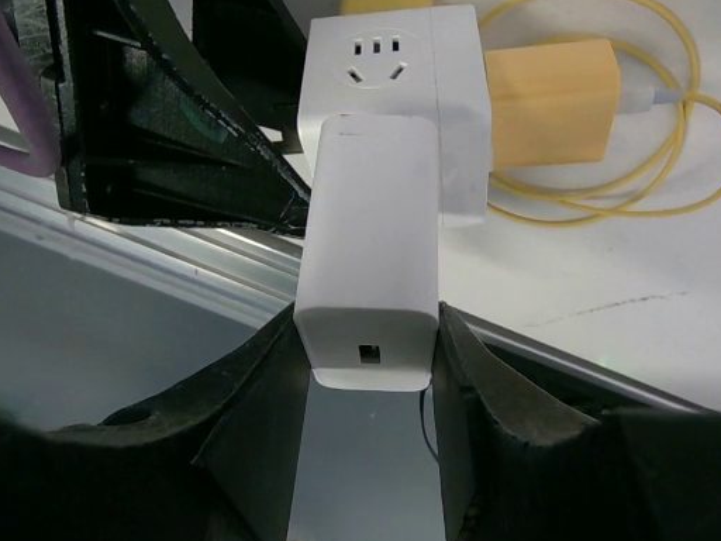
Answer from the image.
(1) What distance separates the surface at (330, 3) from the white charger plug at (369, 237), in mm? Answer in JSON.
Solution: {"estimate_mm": 173}
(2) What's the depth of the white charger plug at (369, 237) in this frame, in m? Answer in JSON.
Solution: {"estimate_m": 0.128}
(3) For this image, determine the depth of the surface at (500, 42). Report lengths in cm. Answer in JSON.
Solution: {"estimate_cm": 24.6}
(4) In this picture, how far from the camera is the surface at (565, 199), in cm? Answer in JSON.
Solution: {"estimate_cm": 29.3}
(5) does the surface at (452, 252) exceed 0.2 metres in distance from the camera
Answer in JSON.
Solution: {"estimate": true}
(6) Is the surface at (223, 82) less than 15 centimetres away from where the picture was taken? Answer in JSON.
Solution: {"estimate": false}
